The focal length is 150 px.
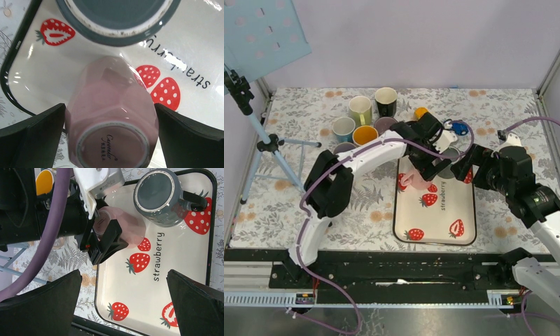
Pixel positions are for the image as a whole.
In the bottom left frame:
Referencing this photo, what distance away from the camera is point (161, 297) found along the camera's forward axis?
12.57 inches

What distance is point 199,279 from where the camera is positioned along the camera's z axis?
27.7 centimetres

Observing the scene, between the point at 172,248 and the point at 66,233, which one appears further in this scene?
the point at 172,248

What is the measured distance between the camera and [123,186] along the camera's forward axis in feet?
1.251

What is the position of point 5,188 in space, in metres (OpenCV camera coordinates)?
(-0.103, -0.062, 0.155)

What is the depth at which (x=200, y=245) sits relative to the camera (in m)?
0.279

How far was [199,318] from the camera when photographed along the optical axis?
80 millimetres

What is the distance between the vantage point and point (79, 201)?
0.220 m

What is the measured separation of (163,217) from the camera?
26.1cm

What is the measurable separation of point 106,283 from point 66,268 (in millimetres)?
172

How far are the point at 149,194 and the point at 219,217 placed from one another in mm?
141

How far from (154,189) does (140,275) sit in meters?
0.189

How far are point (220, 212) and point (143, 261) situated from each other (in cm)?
18.2

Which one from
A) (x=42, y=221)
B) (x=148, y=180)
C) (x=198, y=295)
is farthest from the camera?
(x=148, y=180)

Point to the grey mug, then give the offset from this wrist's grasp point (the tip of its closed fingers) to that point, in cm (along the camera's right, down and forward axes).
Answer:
(157, 196), offset (6.4, -11.4, 10.0)

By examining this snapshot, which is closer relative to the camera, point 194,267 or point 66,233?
point 66,233

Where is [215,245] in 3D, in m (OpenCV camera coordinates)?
(0.196, -0.013, 0.268)

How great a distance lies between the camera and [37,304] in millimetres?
78
